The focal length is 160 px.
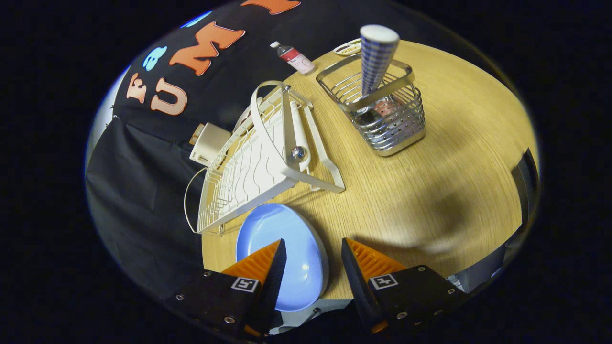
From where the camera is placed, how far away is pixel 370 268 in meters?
0.085

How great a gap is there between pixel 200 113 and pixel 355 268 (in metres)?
0.975

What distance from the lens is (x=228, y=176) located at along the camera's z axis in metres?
0.447

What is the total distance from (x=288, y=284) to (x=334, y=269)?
0.086m

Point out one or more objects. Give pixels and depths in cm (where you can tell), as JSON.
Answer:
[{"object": "wire basket", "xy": [392, 119]}, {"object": "checked-handled spoon", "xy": [376, 55]}, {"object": "round blue plate", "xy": [299, 253], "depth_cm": 19.3}, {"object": "worktop", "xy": [430, 190], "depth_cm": 12.7}]

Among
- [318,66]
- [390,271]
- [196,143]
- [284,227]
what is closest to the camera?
[390,271]

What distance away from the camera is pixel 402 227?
134 mm

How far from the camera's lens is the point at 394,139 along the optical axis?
0.458ft

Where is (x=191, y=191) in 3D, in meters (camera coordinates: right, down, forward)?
(-0.801, 0.105, 0.828)

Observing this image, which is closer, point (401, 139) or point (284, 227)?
point (401, 139)

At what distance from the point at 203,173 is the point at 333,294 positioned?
1128 millimetres

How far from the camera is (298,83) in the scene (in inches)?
16.15

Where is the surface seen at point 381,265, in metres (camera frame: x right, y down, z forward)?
(0.050, 0.071, 0.085)

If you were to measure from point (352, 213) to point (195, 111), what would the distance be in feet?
3.100

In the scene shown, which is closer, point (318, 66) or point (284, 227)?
point (284, 227)

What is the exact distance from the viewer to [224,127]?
773 millimetres

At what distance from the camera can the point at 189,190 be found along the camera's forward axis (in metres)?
0.820

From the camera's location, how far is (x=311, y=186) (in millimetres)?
231
